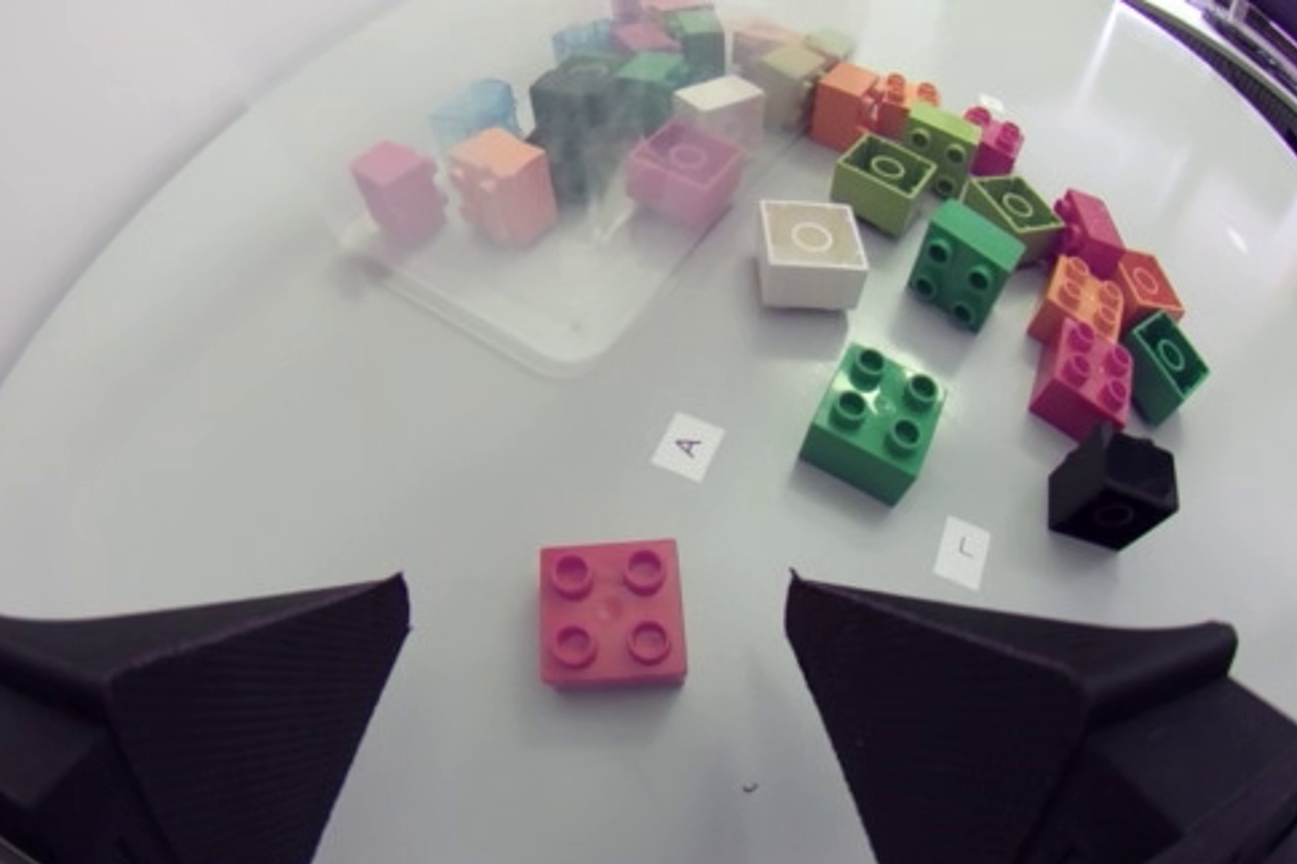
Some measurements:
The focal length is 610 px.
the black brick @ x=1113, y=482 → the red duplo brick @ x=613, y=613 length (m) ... 0.13
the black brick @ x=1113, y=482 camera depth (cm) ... 11
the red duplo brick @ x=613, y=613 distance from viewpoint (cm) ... 13
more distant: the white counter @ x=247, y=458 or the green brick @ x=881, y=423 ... white counter
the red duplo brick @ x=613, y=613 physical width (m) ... 0.03
